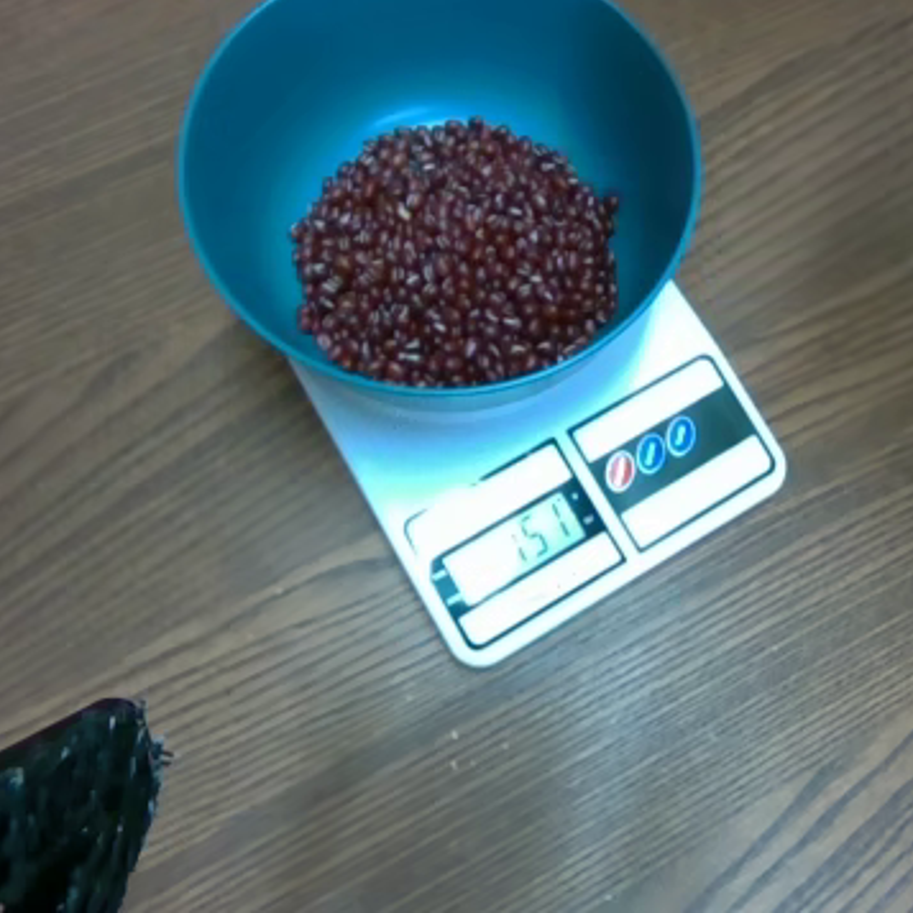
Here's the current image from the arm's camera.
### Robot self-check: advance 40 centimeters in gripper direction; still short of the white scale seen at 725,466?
No

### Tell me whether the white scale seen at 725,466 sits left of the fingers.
No

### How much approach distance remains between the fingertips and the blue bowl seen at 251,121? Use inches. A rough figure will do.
10 inches

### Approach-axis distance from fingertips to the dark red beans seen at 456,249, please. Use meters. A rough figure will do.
0.24 meters

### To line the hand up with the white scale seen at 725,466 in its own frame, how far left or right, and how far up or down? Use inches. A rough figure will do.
Right: 3 inches; down: 3 inches

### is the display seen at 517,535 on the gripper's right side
No

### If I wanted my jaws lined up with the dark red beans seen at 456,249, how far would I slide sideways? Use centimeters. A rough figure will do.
Left: 4 centimeters

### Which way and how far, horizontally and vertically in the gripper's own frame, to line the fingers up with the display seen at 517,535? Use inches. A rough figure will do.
Left: 1 inch; down: 4 inches

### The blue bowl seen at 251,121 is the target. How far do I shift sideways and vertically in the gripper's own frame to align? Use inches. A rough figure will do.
Left: 4 inches; up: 2 inches

